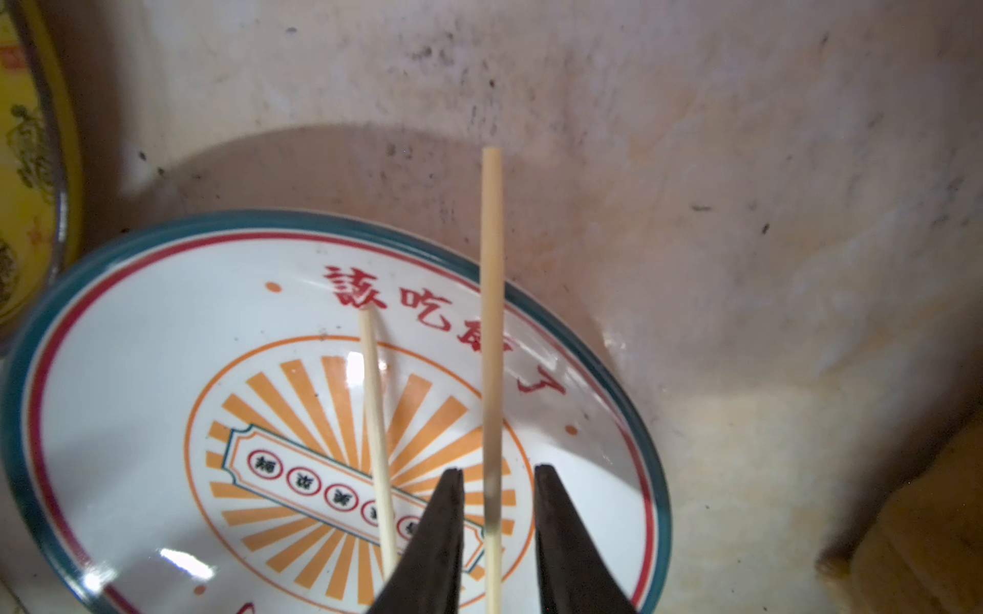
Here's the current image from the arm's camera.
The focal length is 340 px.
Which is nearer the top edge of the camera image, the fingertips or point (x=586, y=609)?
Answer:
the fingertips
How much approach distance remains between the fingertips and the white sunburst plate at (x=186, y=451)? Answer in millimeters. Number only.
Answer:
25
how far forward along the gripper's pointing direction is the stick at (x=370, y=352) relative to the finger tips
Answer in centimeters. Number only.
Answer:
2.4
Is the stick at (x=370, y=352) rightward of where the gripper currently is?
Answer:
no
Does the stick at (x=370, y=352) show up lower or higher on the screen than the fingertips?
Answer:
higher
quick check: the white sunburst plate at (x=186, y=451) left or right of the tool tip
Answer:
left
